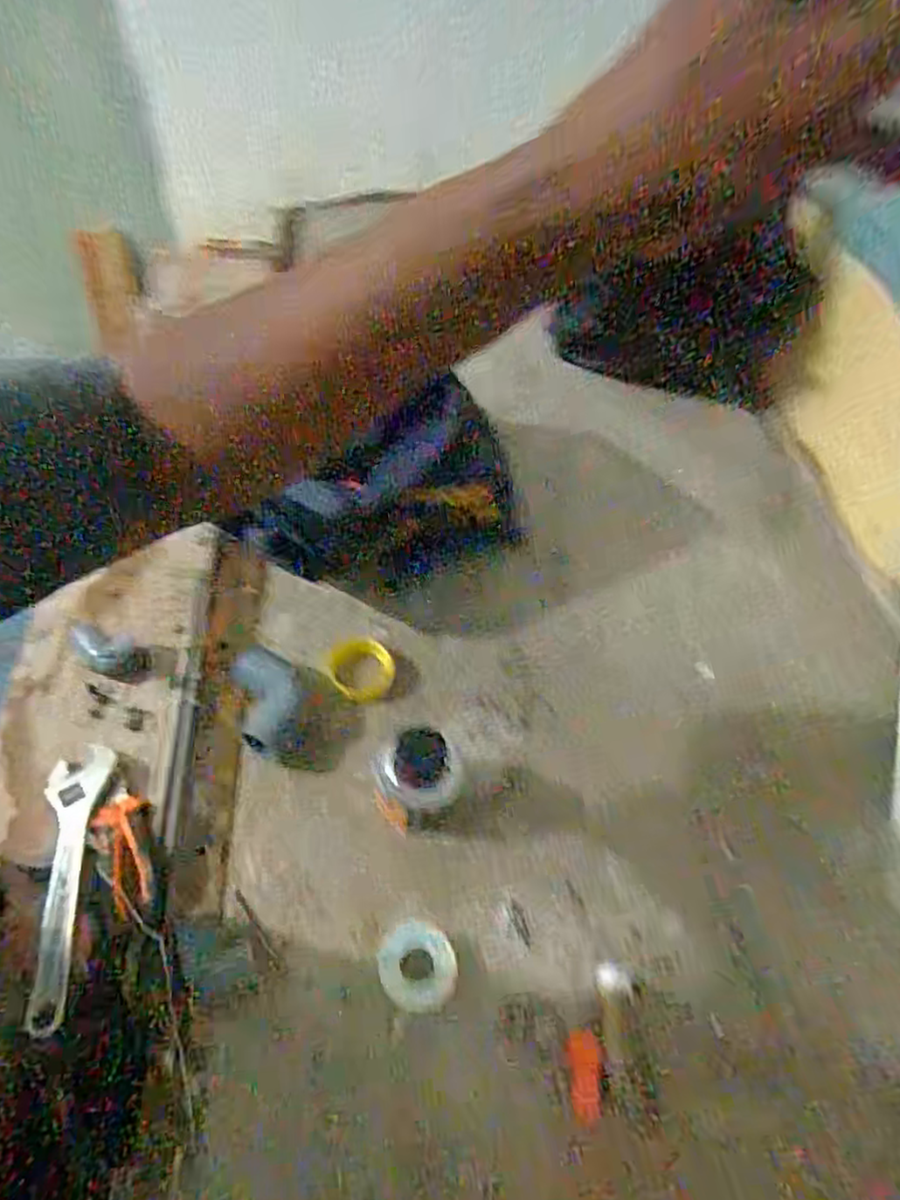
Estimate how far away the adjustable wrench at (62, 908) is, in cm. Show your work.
Edge pixels: (91, 746), (28, 1035)
Physical size parallel to the image plane ≈ 24.0 cm
Apparent size = √((91 - 28)² + (1035 - 746)²) = 296 px
Focal length ≈ 690 px
Depth = focal length × physical size / apparent size = 690 × 24.0 / 296 = 55.9 cm
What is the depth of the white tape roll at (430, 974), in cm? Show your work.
Edge pixels: (417, 919), (417, 1014)
Physical size parallel to the image plane ≈ 6.7 cm
Apparent size = 1014 - 919 = 95 px
Depth = focal length × physical size / apparent size = 690 × 6.7 / 95 = 48.7 cm
